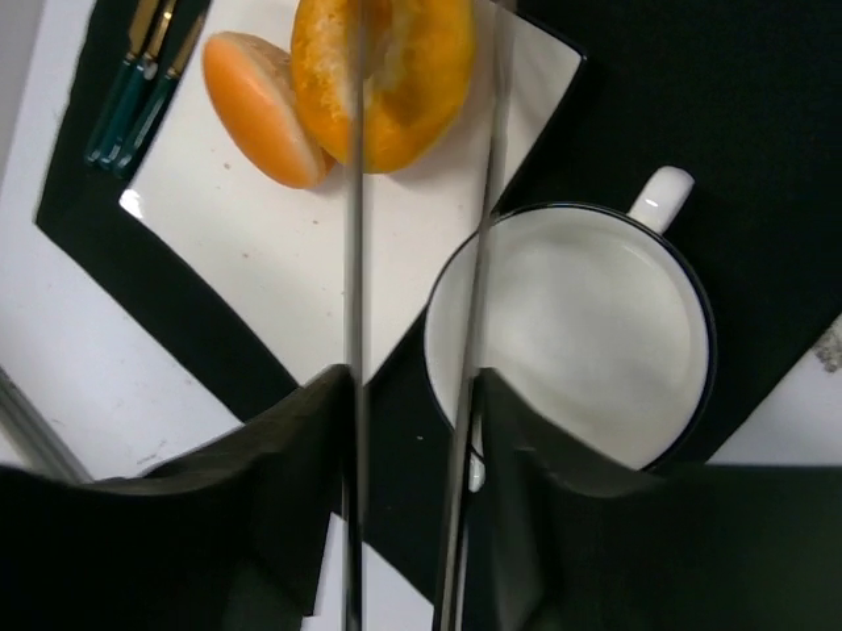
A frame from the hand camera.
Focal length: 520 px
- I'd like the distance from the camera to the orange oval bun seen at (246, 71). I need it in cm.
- roughly 23.7 centimetres
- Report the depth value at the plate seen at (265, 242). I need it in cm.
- roughly 29.6 centimetres
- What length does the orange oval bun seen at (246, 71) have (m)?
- roughly 0.075 metres
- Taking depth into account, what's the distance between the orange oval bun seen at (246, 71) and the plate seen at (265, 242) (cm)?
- roughly 9.3 centimetres
